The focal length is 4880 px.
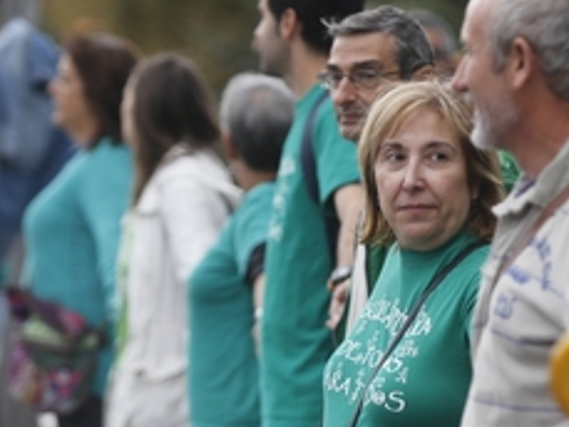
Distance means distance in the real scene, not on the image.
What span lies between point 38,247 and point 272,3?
479cm

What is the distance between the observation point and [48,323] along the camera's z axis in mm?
17868

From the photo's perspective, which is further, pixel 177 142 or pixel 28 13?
pixel 28 13

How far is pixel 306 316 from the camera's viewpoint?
12982 mm

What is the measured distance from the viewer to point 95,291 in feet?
59.7

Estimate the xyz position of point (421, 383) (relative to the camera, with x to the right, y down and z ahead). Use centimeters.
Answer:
(28, 35, 1016)

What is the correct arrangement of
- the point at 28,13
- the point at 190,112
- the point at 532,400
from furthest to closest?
1. the point at 28,13
2. the point at 190,112
3. the point at 532,400

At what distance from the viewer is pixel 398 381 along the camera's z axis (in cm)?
1018

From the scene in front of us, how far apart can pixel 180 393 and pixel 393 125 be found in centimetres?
518

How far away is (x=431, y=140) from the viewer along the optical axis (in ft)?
34.9

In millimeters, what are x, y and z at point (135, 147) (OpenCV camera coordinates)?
(-499, -220, 16353)

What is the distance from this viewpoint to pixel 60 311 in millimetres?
17850

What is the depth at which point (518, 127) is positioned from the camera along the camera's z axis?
868 centimetres

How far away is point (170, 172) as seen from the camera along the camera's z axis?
52.3 ft

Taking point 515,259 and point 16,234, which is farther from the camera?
point 16,234

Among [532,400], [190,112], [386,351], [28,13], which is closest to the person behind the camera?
[532,400]

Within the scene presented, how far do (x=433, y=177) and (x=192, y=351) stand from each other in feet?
14.0

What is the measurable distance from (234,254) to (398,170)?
4205 mm

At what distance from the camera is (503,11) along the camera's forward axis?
866 centimetres

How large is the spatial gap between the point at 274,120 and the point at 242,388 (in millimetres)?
969

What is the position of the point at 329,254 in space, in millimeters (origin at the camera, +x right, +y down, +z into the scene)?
(119, 109, 13027)

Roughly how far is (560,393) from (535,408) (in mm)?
1268
